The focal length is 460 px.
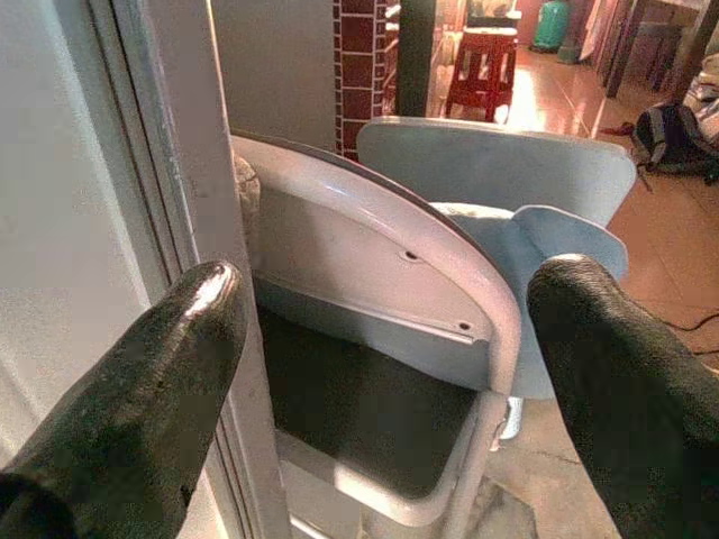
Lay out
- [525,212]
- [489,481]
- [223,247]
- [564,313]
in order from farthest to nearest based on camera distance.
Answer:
[489,481], [525,212], [223,247], [564,313]

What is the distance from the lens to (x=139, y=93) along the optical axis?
0.147m

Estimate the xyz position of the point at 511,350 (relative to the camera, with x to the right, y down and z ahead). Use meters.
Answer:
(0.089, 0.051, 0.265)

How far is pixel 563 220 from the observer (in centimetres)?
28.4

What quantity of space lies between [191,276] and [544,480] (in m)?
0.963

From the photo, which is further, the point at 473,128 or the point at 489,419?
the point at 473,128

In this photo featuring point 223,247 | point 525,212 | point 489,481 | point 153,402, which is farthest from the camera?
point 489,481

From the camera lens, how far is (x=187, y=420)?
6.9 centimetres

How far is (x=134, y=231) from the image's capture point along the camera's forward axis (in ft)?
0.569

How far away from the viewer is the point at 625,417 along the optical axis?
0.068m

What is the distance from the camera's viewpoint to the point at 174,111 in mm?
155

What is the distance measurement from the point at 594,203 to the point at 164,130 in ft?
1.845

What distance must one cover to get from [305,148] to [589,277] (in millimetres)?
157

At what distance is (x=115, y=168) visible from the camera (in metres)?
0.158

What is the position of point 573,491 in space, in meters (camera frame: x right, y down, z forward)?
(0.404, 0.429, 0.848)

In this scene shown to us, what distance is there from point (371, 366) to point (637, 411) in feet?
1.634

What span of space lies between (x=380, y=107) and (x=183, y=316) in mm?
690

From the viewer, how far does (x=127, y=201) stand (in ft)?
0.544

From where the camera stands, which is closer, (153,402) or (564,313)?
(153,402)

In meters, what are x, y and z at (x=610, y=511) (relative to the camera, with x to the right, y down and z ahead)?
(0.040, 0.039, 0.071)

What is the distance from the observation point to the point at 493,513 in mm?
818

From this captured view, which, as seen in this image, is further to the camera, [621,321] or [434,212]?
[434,212]

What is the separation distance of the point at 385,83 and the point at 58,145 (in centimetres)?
63.2
